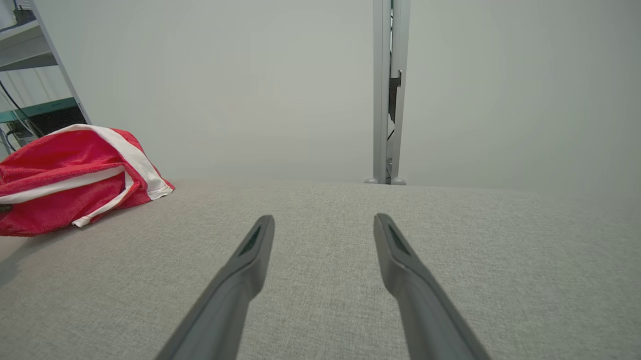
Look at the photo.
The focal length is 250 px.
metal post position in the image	[390, 100]
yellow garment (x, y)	Not in the image.
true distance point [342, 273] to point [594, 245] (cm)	24.2
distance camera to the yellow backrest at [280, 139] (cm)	Not visible.
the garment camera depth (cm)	29.4
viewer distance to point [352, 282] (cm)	20.1
